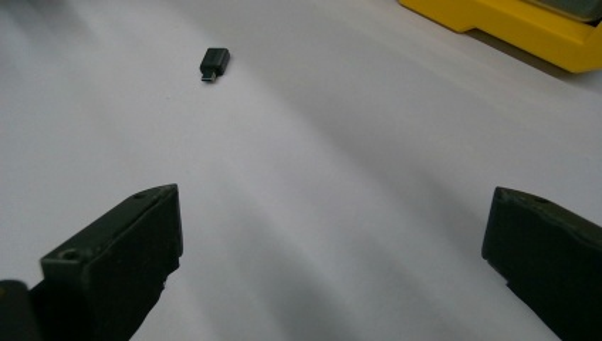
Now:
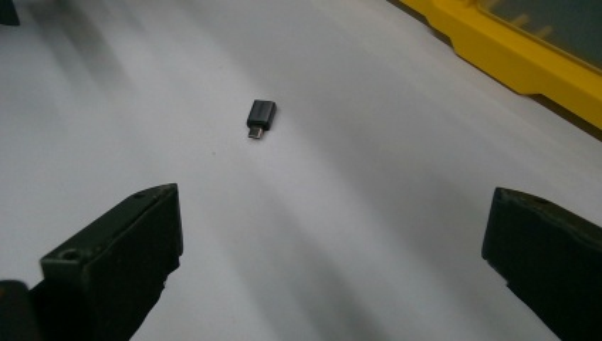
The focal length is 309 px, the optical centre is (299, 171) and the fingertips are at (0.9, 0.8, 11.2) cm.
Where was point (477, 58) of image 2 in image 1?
[418, 4]
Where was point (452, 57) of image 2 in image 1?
[395, 6]
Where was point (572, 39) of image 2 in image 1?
out of view
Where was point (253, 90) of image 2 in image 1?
[206, 42]
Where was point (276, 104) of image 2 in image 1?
[229, 52]
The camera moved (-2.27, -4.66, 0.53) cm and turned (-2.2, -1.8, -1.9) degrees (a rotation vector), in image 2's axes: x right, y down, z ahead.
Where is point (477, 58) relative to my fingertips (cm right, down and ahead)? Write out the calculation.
Match in image 1: (418, 4)
Lens distortion: small
With the camera's turn undone = (418, 4) rotated by (2.2, 1.8, 1.9) degrees = (438, -10)
Parallax in y = -10 - 58 = -68 px
Pixels from centre = -10 - 171 = -181 px
Depth = (focal length * move down - pixels from centre * move ahead) / parallax = (309 * (-4.66) - (-181) * 0.53) / (-68) = (-1439.94 - (-95.93)) / (-68) = -1344.01 / (-68) = 19.8 cm
Right of the camera ≈ 11.6 cm
Down from the camera ≈ -7.2 cm
Offset = (right, down, depth) - fingertips = (11.6, -7.2, 19.8) - (0.9, 0.8, 11.2) = (10.7, -8.0, 8.6) cm
Between the fingers? no
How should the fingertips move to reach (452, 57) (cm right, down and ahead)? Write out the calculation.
Match in image 1: (395, 6)
Lens distortion: small
With the camera's turn undone = (395, 6) rotated by (2.2, 1.8, 1.9) degrees = (414, -8)
Parallax in y = -8 - 57 = -65 px
Pixels from centre = -8 - 171 = -179 px
Depth = (focal length * move down - pixels from centre * move ahead) / parallax = (309 * (-4.66) - (-179) * 0.53) / (-65) = (-1439.94 - (-94.87)) / (-65) = -1345.07 / (-65) = 20.7 cm
Right of the camera = (x - centre x) * depth / focal length = (452 - 299) * 20.7 / 309 = 10.2 cm
Down from the camera = (y - centre y) * depth / focal length = (57 - 171) * 20.7 / 309 = -7.6 cm
Offset = (right, down, depth) - fingertips = (10.2, -7.6, 20.7) - (0.9, 0.8, 11.2) = (9.3, -8.4, 9.5) cm
Between the fingers? no
